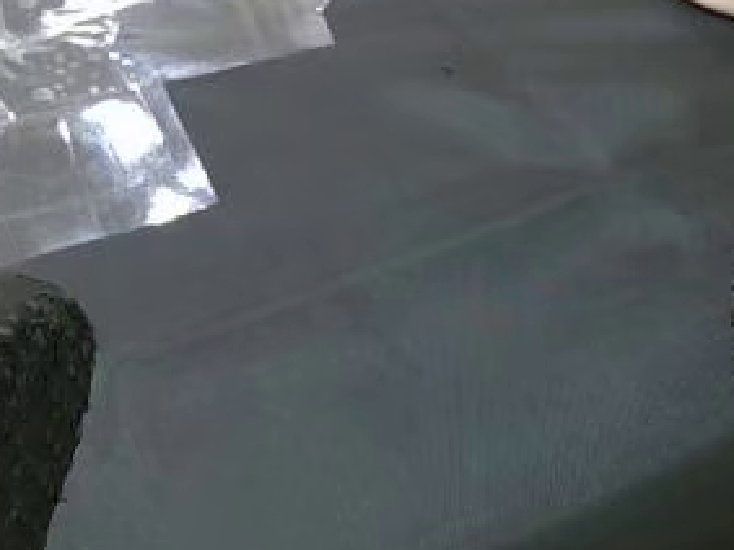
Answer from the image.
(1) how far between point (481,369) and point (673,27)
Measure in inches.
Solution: 4.8 inches
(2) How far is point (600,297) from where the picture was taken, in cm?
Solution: 20.2 centimetres
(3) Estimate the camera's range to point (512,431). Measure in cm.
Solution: 18.1 centimetres
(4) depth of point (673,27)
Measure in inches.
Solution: 10.4 inches
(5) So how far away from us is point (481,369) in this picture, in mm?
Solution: 190 millimetres
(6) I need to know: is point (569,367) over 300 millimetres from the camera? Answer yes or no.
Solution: No
